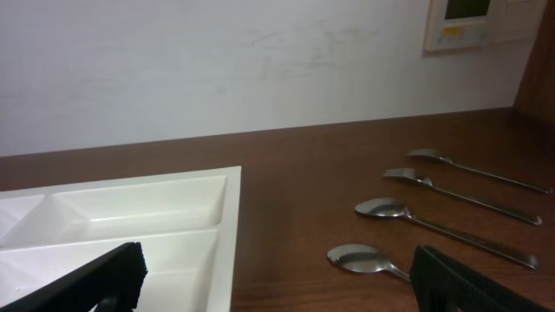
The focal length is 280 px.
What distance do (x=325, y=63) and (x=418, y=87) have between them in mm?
216

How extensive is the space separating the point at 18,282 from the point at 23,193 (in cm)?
13.4

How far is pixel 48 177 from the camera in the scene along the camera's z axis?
52.7 cm

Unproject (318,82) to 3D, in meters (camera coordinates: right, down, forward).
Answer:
(0.092, -0.152, 0.593)

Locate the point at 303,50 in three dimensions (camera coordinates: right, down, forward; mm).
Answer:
(56, -209, 563)

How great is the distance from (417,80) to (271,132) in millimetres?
334

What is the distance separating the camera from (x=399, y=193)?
40.2cm

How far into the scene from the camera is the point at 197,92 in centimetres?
58.7

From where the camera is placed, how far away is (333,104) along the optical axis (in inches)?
24.23

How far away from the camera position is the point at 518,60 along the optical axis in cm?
59.6

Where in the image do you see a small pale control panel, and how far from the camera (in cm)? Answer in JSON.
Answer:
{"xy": [469, 24], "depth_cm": 55.9}

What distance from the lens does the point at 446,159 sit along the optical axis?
0.461 meters

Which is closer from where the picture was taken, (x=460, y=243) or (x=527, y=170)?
(x=460, y=243)

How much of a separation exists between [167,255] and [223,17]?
1.414 ft

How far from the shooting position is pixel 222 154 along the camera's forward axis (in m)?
0.548

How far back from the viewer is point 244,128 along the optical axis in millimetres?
630

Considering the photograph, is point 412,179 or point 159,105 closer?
point 412,179
